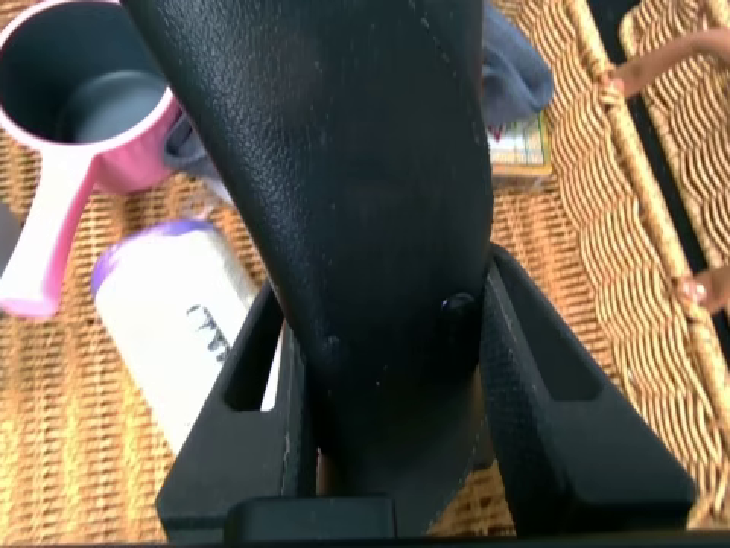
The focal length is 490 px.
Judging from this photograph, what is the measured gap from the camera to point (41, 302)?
7.25 inches

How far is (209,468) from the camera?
71mm

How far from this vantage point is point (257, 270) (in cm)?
25.6

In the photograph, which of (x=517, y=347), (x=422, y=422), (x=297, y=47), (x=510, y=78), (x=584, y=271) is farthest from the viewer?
(x=584, y=271)

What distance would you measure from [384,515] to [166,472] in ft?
0.673

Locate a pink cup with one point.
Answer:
(78, 92)

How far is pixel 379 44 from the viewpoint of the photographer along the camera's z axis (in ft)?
0.242

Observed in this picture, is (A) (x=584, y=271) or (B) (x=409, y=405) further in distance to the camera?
(A) (x=584, y=271)

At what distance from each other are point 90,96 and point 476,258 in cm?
26.1

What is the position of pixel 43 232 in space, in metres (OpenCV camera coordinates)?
(-0.129, -0.017, 0.192)

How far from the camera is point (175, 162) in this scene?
0.230 meters

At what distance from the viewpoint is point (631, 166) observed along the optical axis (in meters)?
0.232

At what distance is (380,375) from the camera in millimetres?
101

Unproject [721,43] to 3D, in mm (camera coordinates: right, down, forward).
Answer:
(135, -87, 188)

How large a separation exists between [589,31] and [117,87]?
253mm

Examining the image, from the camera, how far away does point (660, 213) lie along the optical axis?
224 millimetres
